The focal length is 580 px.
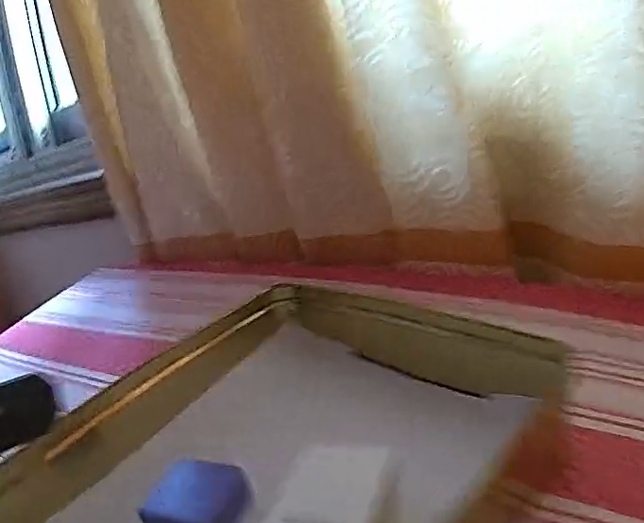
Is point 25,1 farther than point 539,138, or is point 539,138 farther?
point 25,1

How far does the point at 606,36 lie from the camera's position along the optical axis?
319 millimetres

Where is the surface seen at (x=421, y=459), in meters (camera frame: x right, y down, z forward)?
(0.047, 0.092, 0.258)

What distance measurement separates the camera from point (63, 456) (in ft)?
0.88

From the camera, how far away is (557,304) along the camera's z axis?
15.44 inches

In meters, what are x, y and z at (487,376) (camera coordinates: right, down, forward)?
(0.085, 0.057, 0.286)

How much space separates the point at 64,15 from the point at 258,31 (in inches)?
10.16

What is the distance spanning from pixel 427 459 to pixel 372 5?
0.979 ft

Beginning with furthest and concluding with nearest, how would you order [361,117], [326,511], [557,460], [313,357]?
[361,117], [313,357], [557,460], [326,511]

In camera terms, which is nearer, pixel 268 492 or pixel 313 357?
pixel 268 492

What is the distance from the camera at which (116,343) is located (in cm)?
46.5

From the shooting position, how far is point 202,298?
0.51 m

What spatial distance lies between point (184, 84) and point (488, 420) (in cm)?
38.3

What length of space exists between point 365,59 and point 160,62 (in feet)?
0.66

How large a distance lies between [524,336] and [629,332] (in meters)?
0.13

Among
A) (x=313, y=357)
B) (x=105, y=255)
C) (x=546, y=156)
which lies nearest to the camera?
(x=313, y=357)

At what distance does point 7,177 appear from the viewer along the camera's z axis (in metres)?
0.88

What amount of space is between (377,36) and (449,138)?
0.294ft

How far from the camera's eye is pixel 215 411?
12.52 inches

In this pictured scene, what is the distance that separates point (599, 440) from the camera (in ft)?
0.83

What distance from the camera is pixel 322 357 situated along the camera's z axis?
347mm

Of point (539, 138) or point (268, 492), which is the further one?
point (539, 138)

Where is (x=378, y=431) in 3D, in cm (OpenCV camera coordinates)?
(2.8, 8.5, 28.2)
